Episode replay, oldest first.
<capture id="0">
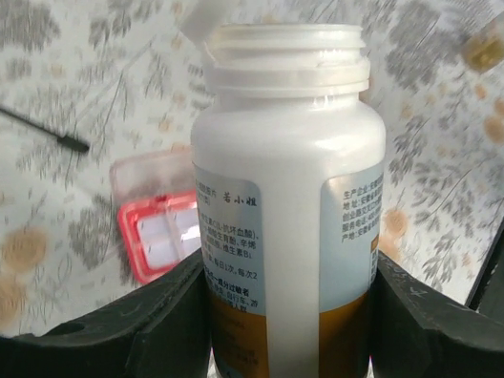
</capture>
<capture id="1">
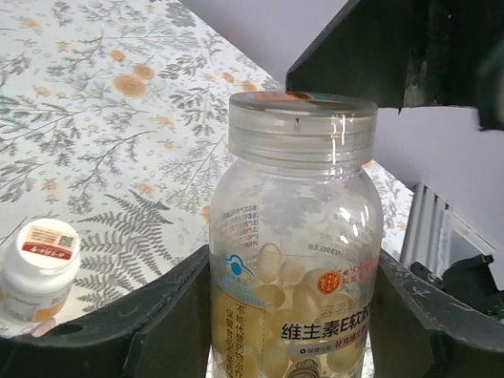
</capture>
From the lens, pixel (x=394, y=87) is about 15 centimeters away.
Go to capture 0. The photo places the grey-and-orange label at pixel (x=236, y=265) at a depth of 10 centimeters.
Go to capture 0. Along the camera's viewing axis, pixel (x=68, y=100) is 36 centimeters out.
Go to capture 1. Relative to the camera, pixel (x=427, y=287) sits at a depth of 10 centimeters.
